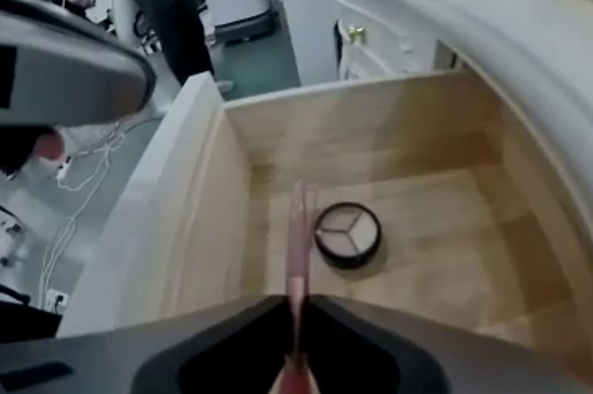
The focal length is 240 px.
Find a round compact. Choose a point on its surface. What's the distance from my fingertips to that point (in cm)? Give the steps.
Where the fingertips would meet: at (284, 287), depth ≈ 10.7 cm
Round compact: at (346, 233), depth ≈ 17.8 cm
Forward = object depth − fingertip depth = 17.8 − 10.7 = 7.1 cm
Right of the fingertips ≈ 4.2 cm
Down from the fingertips ≈ -0.8 cm
Total distance = √(forward² + right² + down²) = √(7.1² + 4.2² + (-0.8)²) = 8.3 cm
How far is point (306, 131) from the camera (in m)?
0.215
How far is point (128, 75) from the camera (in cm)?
7.1
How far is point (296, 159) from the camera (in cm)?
23.5
